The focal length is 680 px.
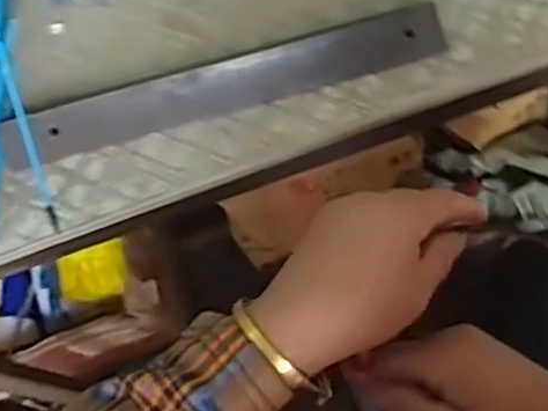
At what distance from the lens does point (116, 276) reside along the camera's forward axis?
1101 millimetres

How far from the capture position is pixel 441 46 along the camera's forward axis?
0.466 metres

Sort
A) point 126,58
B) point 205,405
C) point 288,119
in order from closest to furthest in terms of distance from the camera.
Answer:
point 205,405 < point 288,119 < point 126,58

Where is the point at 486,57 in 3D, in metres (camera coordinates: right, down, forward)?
(0.150, -0.104, 0.457)

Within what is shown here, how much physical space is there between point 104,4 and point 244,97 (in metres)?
0.156

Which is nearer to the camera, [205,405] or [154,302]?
[205,405]

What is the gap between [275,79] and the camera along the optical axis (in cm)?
48.2

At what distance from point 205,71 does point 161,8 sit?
0.096 m

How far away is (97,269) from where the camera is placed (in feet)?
3.576

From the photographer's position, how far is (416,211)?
0.358 metres

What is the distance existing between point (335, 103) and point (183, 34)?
0.141m

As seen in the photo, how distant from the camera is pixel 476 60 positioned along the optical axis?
458mm

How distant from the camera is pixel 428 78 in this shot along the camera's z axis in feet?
1.512

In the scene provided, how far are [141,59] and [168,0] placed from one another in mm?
54

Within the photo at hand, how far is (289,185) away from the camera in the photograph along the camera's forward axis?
3.566 ft

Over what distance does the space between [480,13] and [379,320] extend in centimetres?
25.7

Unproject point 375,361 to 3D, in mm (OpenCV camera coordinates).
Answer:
(55, 82, 373)

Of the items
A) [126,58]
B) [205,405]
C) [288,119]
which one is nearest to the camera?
[205,405]

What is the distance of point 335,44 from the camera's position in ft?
1.562

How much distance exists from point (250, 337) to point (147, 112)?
0.215 meters

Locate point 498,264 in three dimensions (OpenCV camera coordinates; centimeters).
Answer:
(22.9, 6.0, 67.9)

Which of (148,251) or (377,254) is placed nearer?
(377,254)

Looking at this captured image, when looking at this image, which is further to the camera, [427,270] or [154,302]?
[154,302]
